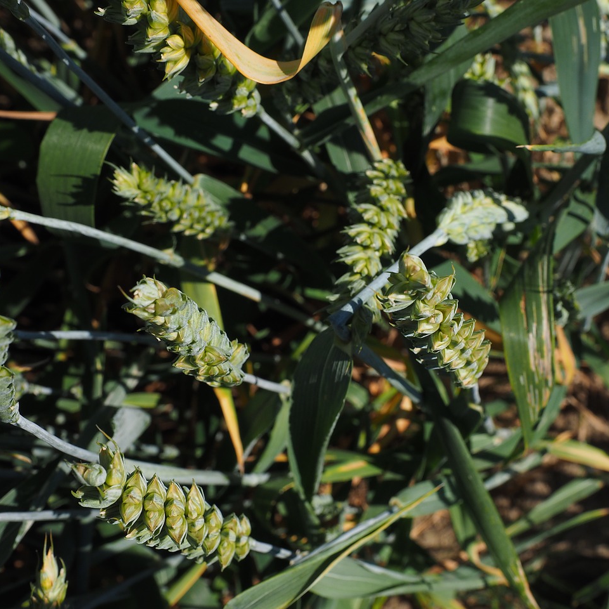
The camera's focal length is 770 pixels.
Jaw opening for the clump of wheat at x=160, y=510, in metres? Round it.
0.02 m.
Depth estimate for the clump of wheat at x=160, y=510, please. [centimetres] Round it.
26 cm.
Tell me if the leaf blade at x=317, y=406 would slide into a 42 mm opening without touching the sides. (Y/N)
Y.
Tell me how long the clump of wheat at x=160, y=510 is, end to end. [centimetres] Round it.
7 cm.
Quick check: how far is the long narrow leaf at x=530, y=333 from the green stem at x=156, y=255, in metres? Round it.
0.18 m.
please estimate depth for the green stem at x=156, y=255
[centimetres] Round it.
34 cm.
